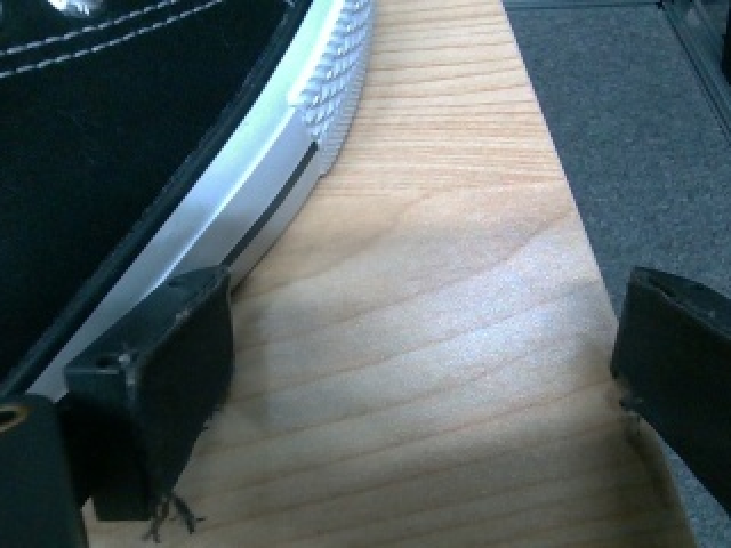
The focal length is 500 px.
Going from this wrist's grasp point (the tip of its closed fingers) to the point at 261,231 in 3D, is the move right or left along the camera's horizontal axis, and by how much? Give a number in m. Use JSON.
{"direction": "left", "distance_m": 0.033}

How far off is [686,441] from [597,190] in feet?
2.917

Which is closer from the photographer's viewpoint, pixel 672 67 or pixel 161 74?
pixel 161 74

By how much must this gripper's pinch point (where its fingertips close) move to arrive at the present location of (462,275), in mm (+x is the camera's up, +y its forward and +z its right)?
(6, -1, 11)

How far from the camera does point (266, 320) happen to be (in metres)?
0.107

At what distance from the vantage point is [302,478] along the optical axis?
0.092 meters

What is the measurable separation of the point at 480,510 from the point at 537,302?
0.145ft

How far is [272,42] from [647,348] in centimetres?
8.9

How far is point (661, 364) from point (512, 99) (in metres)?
0.087

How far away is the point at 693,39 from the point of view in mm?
1042

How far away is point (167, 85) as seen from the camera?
0.086 m

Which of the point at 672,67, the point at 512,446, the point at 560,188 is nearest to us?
the point at 512,446

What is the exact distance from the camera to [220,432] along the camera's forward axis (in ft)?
0.317

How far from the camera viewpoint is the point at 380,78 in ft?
0.463

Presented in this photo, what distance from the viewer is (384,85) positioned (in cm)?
14.0

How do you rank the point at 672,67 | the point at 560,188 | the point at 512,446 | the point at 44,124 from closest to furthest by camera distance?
1. the point at 44,124
2. the point at 512,446
3. the point at 560,188
4. the point at 672,67

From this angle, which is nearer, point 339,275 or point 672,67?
point 339,275

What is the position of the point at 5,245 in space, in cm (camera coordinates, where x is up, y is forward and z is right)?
(0.4, 7.1, -5.1)

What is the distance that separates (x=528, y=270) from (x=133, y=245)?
80mm

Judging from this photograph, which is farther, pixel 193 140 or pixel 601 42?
pixel 601 42

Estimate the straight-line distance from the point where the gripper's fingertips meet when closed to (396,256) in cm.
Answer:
1.1

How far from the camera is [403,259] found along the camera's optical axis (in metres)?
0.113

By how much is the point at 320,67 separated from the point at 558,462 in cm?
9.3

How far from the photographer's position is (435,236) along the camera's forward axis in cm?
11.6

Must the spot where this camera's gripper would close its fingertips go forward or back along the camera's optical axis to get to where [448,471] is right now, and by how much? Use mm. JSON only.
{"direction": "back", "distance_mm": 20}

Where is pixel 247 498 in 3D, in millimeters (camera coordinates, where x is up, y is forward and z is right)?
(-41, 91, -21)

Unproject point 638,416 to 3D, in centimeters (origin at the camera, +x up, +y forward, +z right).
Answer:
(-2.8, 9.5, 5.3)
